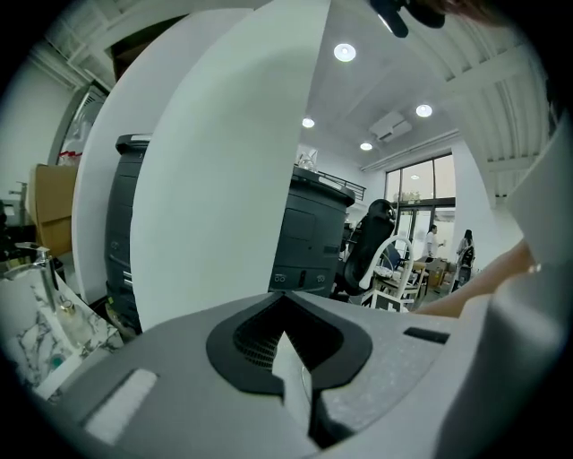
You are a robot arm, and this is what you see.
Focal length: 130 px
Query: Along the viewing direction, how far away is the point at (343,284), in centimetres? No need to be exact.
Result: 107 centimetres.
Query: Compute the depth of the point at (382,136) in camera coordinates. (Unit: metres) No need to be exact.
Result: 3.79 metres.
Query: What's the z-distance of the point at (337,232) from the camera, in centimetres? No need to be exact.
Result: 71 centimetres.
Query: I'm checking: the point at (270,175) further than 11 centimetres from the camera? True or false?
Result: True.
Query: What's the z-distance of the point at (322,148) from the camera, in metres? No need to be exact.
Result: 5.35 metres.
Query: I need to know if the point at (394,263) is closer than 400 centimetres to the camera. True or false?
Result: True.
